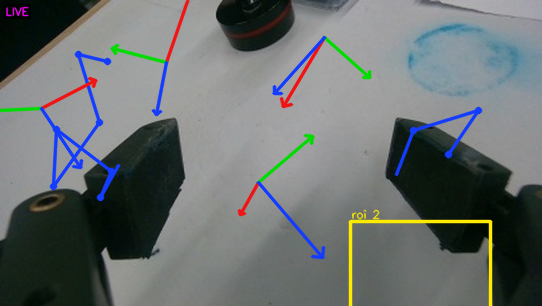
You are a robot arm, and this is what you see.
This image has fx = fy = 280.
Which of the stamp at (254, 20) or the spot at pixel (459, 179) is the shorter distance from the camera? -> The spot at pixel (459, 179).
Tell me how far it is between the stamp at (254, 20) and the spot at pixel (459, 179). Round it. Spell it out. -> Six inches.
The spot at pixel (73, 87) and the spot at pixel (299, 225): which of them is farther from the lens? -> The spot at pixel (73, 87).
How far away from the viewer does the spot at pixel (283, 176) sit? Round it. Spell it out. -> Five inches.
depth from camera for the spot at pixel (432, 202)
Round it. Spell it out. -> Three inches.
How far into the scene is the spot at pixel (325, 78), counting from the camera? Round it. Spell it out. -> Six inches.
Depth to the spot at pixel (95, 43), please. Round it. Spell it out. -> Twelve inches.
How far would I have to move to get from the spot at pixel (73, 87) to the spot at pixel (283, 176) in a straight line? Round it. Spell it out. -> Nine inches.
